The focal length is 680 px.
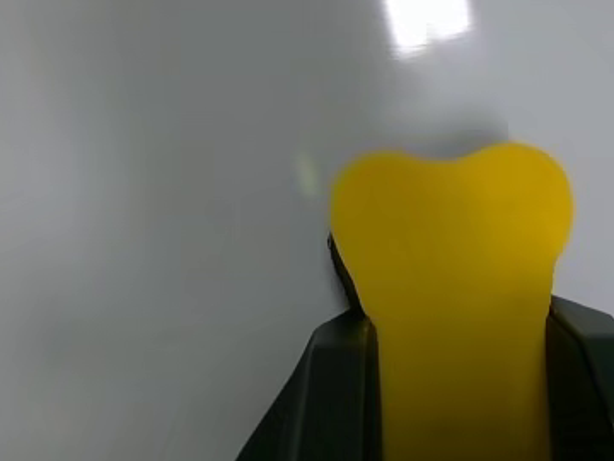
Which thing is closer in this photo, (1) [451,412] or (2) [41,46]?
(1) [451,412]

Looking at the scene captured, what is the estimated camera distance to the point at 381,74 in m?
0.114

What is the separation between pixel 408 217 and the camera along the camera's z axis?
3.48 inches

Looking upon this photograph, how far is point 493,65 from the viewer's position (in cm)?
11.3

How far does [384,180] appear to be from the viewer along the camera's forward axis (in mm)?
90

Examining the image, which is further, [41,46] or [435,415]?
[41,46]

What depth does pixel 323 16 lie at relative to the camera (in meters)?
0.113

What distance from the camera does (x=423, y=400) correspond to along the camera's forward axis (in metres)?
0.084

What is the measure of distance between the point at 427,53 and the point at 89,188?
0.060m

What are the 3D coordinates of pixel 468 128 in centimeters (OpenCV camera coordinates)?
(2.8, -1.7, 11.3)

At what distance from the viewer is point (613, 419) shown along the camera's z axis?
2.49 inches

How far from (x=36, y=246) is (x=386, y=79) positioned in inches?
2.53

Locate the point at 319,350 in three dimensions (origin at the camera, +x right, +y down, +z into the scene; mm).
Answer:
(2, 14, 79)

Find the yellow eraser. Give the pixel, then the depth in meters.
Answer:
(451, 318), 0.085 meters

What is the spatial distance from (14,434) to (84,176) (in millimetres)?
46

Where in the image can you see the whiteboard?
(110, 113)

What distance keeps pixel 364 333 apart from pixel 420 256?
0.042 feet

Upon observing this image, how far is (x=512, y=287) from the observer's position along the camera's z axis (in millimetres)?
85
